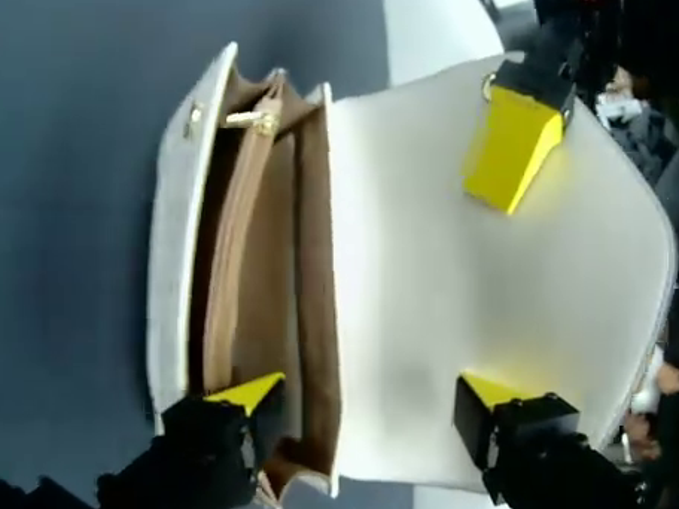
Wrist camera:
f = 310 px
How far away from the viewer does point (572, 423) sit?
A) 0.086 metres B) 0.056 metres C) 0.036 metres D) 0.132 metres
B)
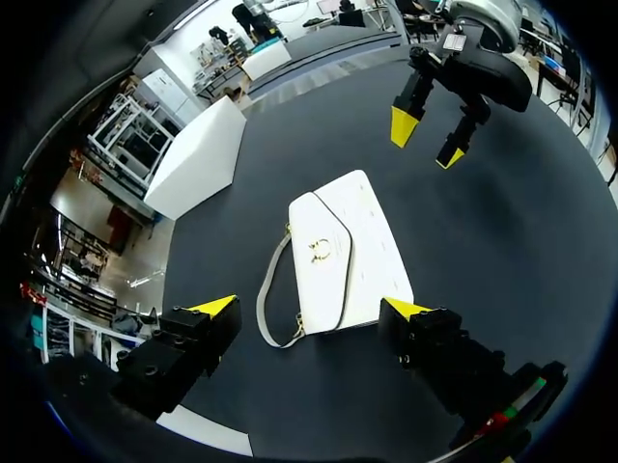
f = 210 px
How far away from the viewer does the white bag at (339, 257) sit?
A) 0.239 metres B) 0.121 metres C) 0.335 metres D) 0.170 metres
A)
